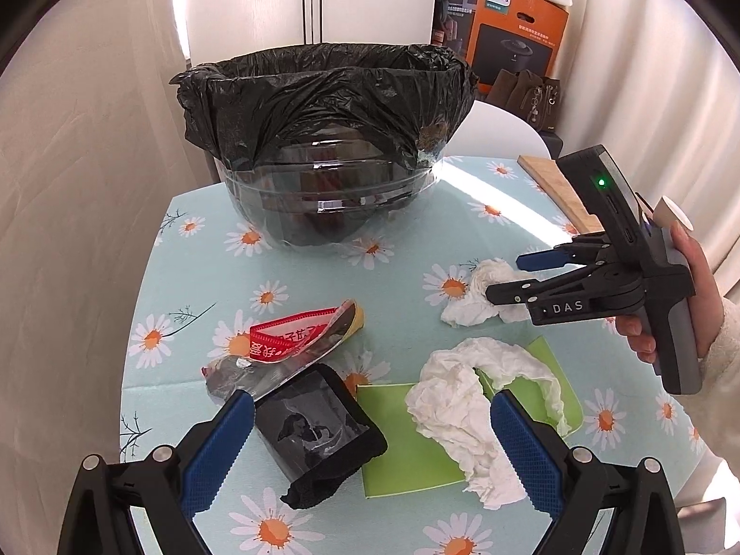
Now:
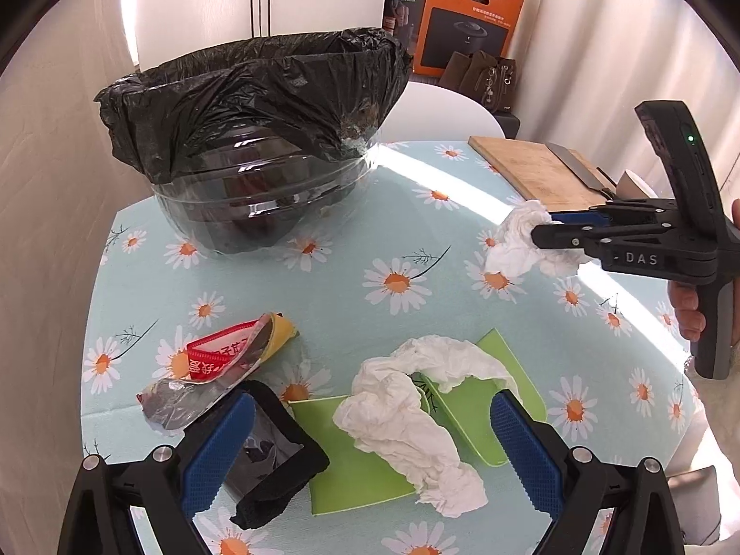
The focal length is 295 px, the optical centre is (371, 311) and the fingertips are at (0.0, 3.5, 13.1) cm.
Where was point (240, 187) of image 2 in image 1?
[316, 183]
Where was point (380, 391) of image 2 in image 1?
[450, 378]
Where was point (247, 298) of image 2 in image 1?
[310, 289]
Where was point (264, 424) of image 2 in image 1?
[331, 405]
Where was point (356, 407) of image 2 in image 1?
[429, 390]
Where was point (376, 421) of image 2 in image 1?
[446, 403]
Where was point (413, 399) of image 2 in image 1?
[477, 387]
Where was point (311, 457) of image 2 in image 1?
[373, 438]
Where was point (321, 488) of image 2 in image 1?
[373, 473]
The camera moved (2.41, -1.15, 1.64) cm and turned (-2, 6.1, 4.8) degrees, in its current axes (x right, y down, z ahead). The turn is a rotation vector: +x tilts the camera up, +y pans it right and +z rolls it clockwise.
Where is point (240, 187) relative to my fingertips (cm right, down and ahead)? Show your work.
Same point in image 1: (316, 183)
Lens distortion: too large to triangulate
Depth ≈ 17.5 cm
Right of the camera ≈ -9.0 cm
Down from the camera ≈ -8.5 cm
Offset = (right, down, depth) − fingertips = (-9.0, -8.5, 17.5) − (0.0, 3.5, 13.1) = (-9.0, -12.0, 4.4) cm
Between the fingers? no
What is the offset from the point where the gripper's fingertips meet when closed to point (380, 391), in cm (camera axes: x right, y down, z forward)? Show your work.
Same point in image 1: (450, 378)
Lens distortion: too large to triangulate
Depth ≈ 14.0 cm
Right of the camera = (x − centre x) × depth ÷ focal length = (380 − 371) × 14.0 ÷ 295 = 0.4 cm
Down from the camera = (y − centre y) × depth ÷ focal length = (391 − 311) × 14.0 ÷ 295 = 3.8 cm
Offset = (right, down, depth) − fingertips = (0.4, 3.8, 14.0) − (0.0, 3.5, 13.1) = (0.4, 0.3, 0.9) cm
Between the fingers? maybe
